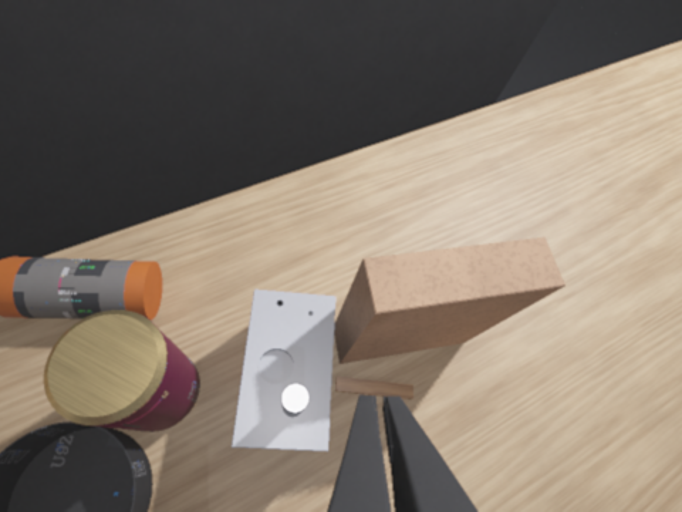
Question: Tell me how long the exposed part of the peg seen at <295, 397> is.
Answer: About 50 millimetres.

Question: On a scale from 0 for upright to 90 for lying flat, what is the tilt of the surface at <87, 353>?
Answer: About 90°.

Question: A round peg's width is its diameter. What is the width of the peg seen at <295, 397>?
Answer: About 15 millimetres.

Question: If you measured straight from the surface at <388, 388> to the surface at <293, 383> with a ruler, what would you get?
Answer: About 112 millimetres.

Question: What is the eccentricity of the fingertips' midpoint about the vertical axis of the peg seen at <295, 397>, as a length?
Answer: About 27 millimetres.

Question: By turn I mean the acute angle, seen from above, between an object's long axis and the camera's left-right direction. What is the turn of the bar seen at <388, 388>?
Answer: About 5°.

